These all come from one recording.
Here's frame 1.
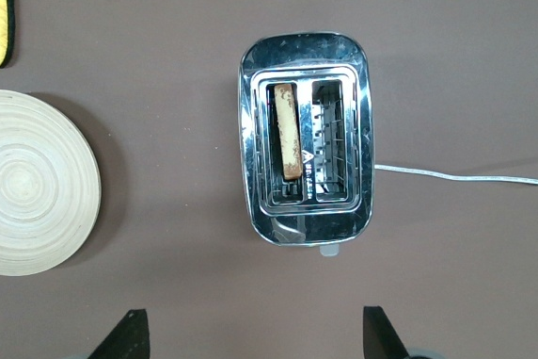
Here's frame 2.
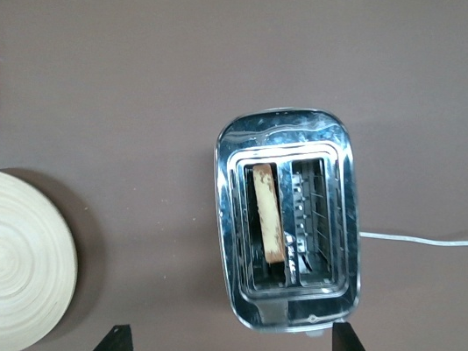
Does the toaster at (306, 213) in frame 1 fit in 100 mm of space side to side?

no

